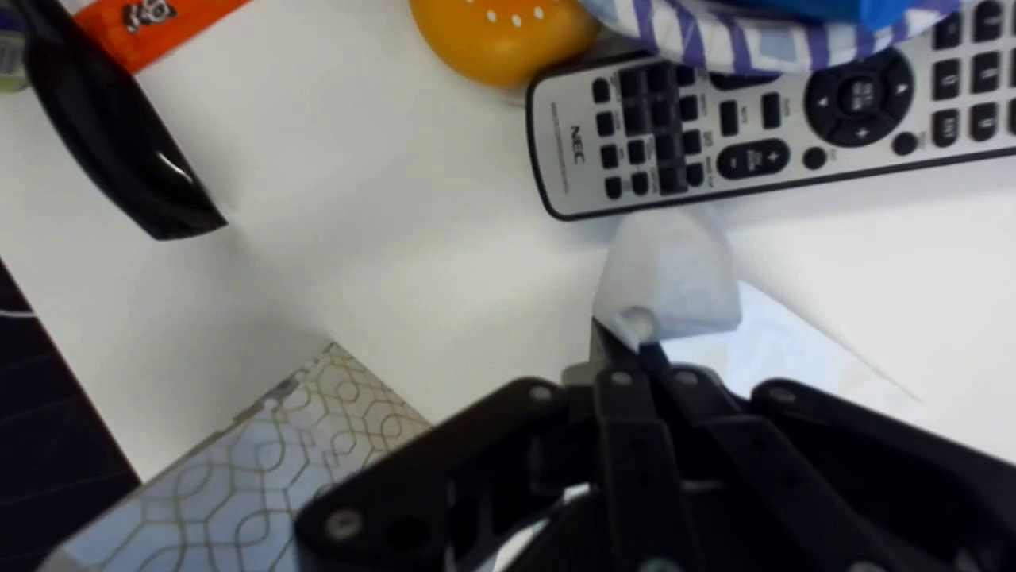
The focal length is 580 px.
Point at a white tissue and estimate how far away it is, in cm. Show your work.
Location: (670, 274)
Edges: (596, 289), (733, 262)
Span in pixels = √((733 − 596)² + (289 − 262)²) = 140 px
Physical span ≈ 3.8 cm
Depth = focal length × physical span ÷ span in pixels = 580 × 3.8 ÷ 140 = 15.7 cm
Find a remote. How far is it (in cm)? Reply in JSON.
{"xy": [771, 118], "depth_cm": 18.6}
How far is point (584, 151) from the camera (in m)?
0.201
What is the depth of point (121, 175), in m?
0.203
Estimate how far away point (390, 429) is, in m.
0.242
